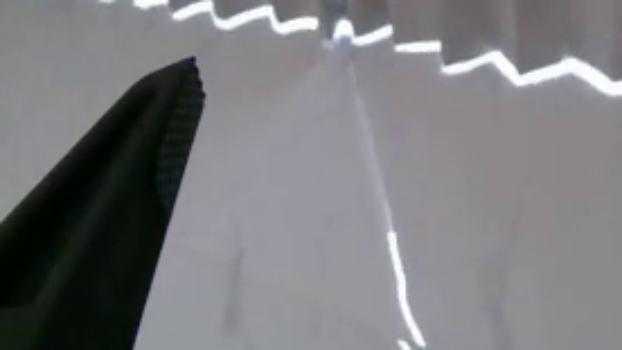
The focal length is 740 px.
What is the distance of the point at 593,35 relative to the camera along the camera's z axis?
1424 millimetres

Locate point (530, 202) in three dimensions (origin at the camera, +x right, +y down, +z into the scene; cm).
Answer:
(35.8, 4.5, 115.5)

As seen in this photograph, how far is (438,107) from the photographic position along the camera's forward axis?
56.44 inches

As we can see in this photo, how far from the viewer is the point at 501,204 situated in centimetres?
116.7

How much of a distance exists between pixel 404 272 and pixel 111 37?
1250mm

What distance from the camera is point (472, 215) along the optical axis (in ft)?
3.81

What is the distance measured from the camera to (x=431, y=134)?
1362 mm

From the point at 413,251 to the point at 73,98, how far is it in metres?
1.00

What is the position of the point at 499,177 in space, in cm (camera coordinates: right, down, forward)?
(32.5, 0.5, 122.6)

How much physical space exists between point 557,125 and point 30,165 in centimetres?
105.4

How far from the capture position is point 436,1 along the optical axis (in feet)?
5.19

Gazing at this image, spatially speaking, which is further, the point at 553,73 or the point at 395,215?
the point at 553,73

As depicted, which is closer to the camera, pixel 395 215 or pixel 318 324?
pixel 318 324

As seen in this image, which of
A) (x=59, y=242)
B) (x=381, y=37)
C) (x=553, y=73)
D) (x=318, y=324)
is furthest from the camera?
(x=381, y=37)

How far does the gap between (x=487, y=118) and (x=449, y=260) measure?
382 millimetres

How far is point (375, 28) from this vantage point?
173.9 cm

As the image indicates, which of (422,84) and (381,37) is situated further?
(381,37)

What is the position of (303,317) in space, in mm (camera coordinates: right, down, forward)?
(-5, 200, 1075)

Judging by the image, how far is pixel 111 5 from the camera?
2198 mm

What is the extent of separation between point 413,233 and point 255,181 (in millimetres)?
340

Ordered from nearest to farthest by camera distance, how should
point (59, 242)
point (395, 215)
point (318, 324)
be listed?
point (59, 242) < point (318, 324) < point (395, 215)

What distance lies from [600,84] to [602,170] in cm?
26.5

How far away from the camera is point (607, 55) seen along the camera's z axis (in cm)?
140.6
